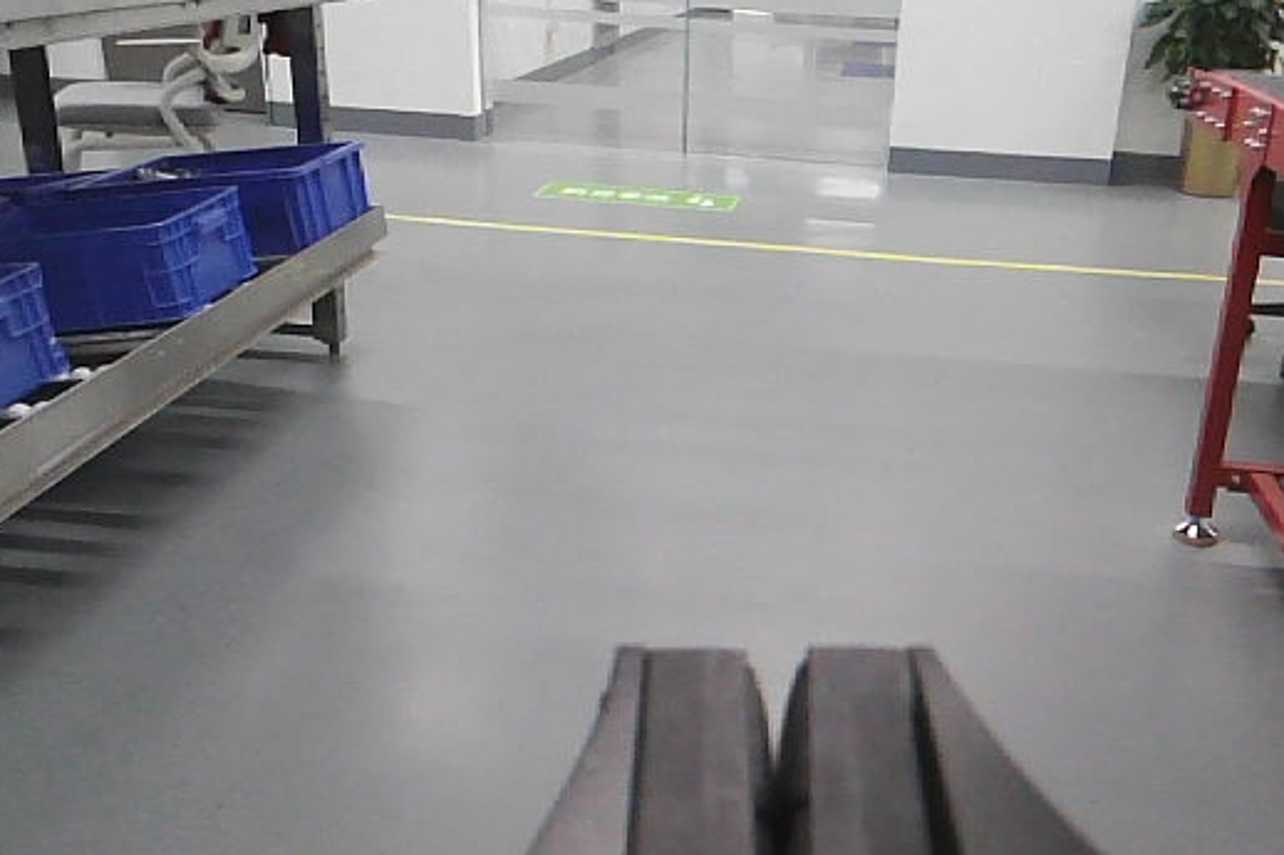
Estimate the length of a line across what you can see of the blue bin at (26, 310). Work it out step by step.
Actual size ≈ 17.5 cm
Edges: (26, 266), (26, 392)
Size in the image = 392 - 266 = 126 px
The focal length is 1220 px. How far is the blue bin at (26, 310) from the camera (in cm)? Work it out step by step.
Depth = focal length × actual size / size in the image = 1220 × 17.5 / 126 = 169.4 cm
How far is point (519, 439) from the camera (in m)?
2.470
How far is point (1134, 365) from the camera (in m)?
3.088
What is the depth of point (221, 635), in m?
1.784
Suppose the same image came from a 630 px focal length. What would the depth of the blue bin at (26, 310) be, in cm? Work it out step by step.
Depth = focal length × actual size / size in the image = 630 × 17.5 / 126 = 87.5 cm
